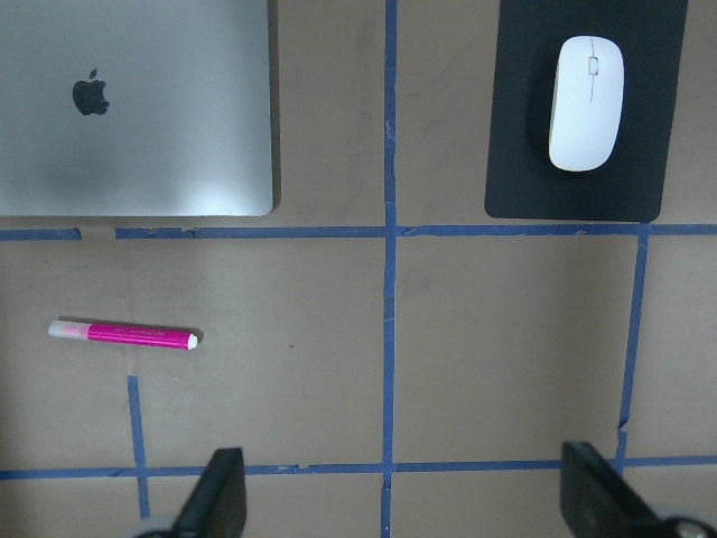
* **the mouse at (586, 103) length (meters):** 0.113
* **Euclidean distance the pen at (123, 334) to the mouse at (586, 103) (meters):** 0.462
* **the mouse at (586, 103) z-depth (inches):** 17.5
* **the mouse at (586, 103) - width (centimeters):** 6.2
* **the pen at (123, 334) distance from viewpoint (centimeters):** 48.4
